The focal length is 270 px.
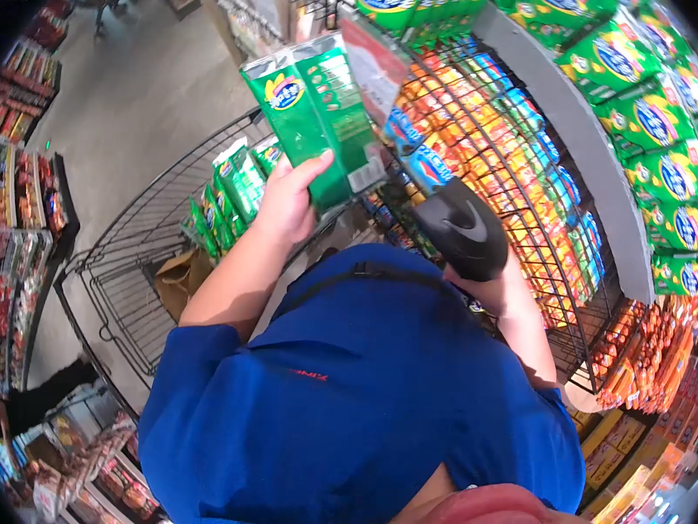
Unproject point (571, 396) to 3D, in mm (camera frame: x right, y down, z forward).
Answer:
(505, 296, 387)

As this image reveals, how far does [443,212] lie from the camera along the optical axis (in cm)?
23.2

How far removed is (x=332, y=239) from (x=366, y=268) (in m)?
1.034

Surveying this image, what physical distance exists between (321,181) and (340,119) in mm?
73

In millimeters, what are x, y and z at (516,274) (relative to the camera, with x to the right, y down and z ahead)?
(197, 12, 272)

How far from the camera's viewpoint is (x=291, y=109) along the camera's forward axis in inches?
9.04

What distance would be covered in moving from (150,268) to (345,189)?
0.718m

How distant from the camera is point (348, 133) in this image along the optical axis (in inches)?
10.37

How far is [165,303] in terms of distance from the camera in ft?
2.157

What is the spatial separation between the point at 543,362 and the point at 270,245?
15.17 inches

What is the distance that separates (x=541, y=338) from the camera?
278 millimetres

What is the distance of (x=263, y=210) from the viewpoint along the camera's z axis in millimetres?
277

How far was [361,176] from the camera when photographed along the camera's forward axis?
0.302 m

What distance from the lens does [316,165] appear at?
259mm

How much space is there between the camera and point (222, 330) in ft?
0.823

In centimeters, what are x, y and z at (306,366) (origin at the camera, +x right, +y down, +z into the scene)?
(-3.1, 7.5, 18.3)
